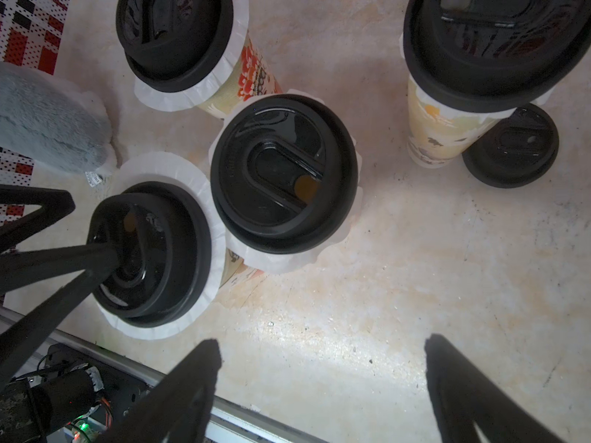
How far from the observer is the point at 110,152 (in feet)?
1.433

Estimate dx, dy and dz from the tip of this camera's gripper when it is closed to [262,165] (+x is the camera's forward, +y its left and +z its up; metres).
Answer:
(0.046, 0.028, 0.078)

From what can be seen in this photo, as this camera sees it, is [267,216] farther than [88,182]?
No

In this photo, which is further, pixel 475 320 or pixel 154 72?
pixel 475 320

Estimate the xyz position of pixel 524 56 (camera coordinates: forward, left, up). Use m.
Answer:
(0.104, -0.107, 0.072)

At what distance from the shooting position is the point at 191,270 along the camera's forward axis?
0.533 ft

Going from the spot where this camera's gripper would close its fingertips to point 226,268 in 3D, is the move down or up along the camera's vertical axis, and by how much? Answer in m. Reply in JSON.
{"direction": "up", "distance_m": 0.020}

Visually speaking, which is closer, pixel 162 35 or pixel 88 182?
pixel 162 35

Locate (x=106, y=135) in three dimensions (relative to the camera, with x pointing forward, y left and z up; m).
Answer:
(0.440, 0.307, 0.132)

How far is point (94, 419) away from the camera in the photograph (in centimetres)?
40.4

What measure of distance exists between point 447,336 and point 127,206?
0.318 m

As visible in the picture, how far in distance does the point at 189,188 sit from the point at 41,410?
394 millimetres

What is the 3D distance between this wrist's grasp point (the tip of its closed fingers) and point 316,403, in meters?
0.266

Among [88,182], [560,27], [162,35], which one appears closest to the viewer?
[560,27]

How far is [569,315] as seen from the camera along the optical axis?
225 mm

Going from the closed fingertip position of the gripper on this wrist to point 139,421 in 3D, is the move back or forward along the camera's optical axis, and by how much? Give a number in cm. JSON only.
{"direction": "back", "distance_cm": 3.2}

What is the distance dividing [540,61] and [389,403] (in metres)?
0.317

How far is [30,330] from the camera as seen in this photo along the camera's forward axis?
134mm

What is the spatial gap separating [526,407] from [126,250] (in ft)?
1.260

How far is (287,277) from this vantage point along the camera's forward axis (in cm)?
33.1

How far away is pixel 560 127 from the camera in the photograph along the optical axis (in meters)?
0.237

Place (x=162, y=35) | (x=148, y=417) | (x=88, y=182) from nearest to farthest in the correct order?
(x=148, y=417), (x=162, y=35), (x=88, y=182)

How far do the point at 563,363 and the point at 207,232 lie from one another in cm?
35.3

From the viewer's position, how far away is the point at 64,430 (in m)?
0.404

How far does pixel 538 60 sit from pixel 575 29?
0.060 ft

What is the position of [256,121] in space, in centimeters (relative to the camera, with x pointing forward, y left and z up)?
(14.3, 2.1, 5.3)

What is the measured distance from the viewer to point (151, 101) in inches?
7.94
